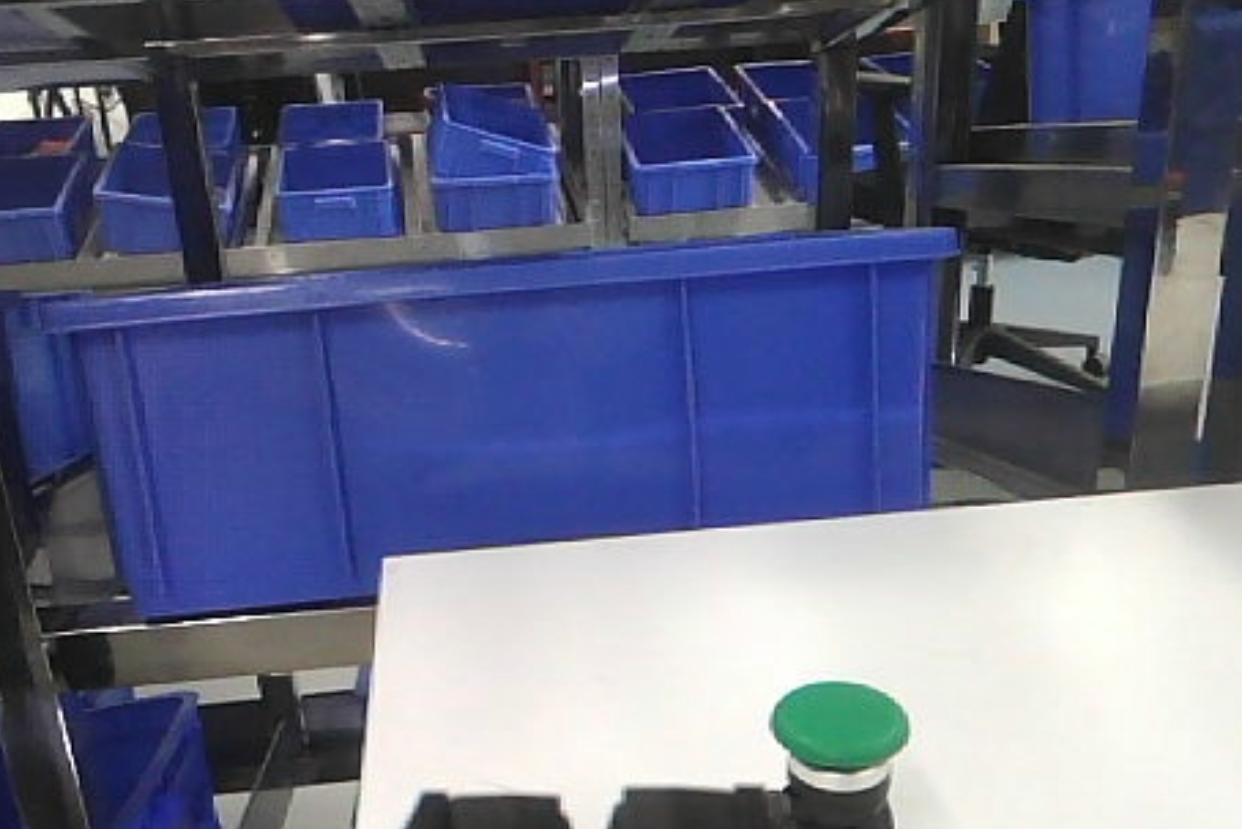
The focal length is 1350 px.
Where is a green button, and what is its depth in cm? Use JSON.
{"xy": [830, 723], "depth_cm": 36.6}
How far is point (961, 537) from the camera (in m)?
0.625
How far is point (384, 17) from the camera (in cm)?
107.6
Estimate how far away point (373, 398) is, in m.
0.683
